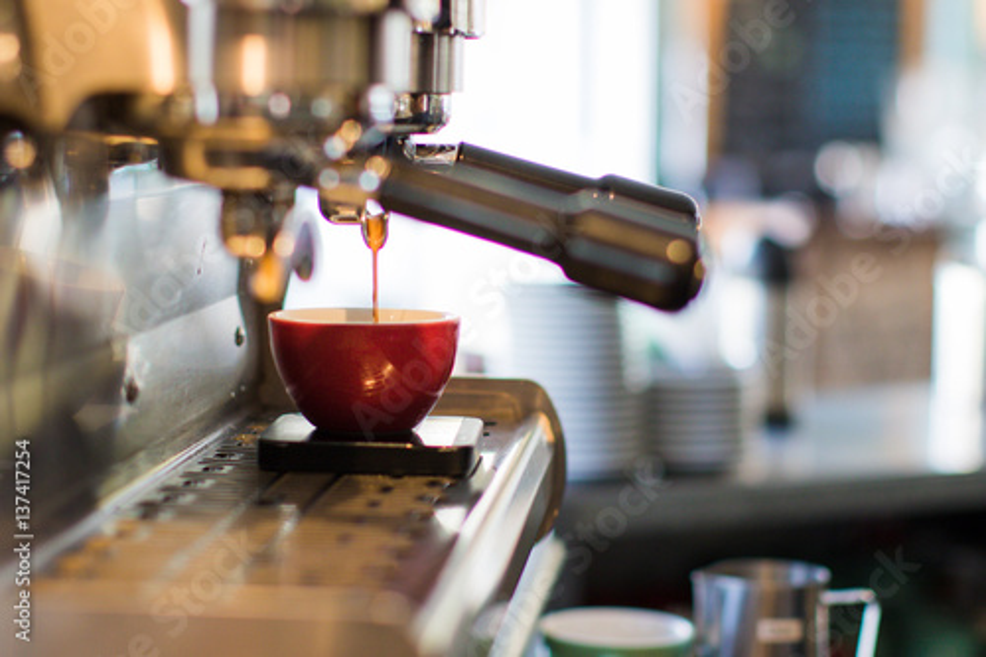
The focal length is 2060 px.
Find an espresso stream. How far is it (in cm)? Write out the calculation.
Position in the image: (375, 247)
Edge pixels: (375, 216), (375, 322)
Size in the image = 322 − 216 = 106 px
Physical size ≈ 4.4 cm
Distance from the camera = focal length × physical size ÷ size in the image = 2060 × 4.4 ÷ 106 = 85.5 cm
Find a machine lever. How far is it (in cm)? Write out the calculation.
Position in the image: (561, 221)
Edge pixels: (391, 170), (699, 261)
Size in the image = √((699 − 391)² + (261 − 170)²) = 321 px
Physical size ≈ 12.8 cm
Distance from the camera = focal length × physical size ÷ size in the image = 2060 × 12.8 ÷ 321 = 82.1 cm
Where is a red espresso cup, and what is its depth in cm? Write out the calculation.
Position in the image: (363, 365)
Edge pixels: (275, 362), (450, 369)
Size in the image = √((450 − 275)² + (369 − 362)²) = 175 px
Physical size ≈ 7.3 cm
Distance from the camera = focal length × physical size ÷ size in the image = 2060 × 7.3 ÷ 175 = 85.9 cm
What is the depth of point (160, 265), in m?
0.861
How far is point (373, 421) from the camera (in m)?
0.857
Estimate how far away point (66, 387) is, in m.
0.779
